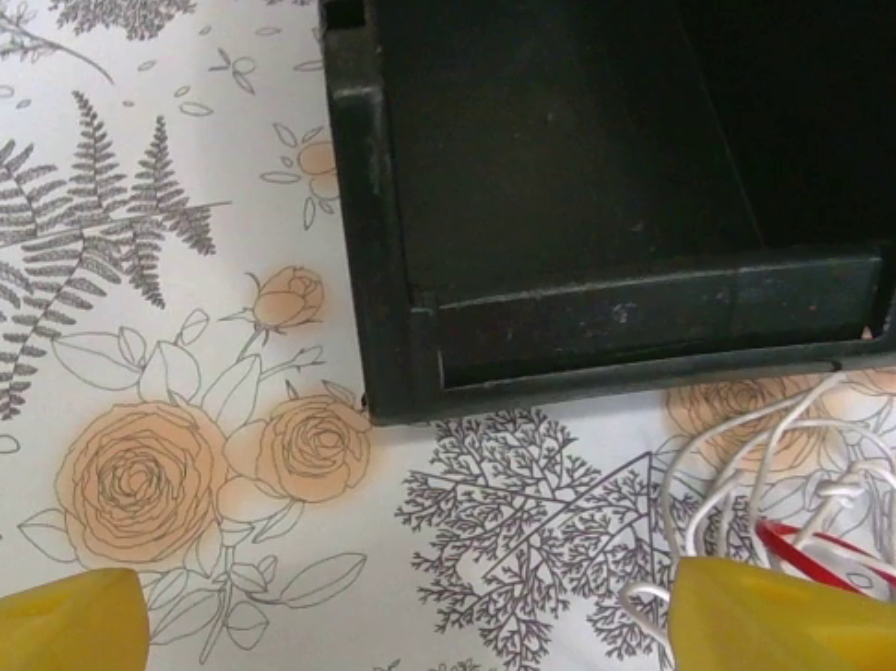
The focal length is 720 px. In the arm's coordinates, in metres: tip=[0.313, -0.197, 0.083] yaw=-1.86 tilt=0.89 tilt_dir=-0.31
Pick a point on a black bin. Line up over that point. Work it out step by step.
Black bin: pixel (653, 131)
Where the gripper would land: (396, 628)
Offset right in the picture ≈ 0.075 m
Offset up in the picture ≈ 0.131 m
Picture right, in the arm's axes = (cos(yaw), sin(yaw)) = (cos(-1.86), sin(-1.86)) = (-0.285, -0.958)
Picture up, in the arm's axes = (-sin(yaw), cos(yaw)) = (0.958, -0.285)
Move = offset right × picture right + offset up × picture up = 0.075 × (-0.285, -0.958) + 0.131 × (0.958, -0.285) = (0.104, -0.109) m
Target = tip + move = (0.313, -0.197) + (0.104, -0.109) = (0.417, -0.306) m
Distance to move = √(0.104² + (-0.109)²) = 0.151 m
Lined up before the move (within 0.02 m)? 0.151 ≥ 0.02, so no
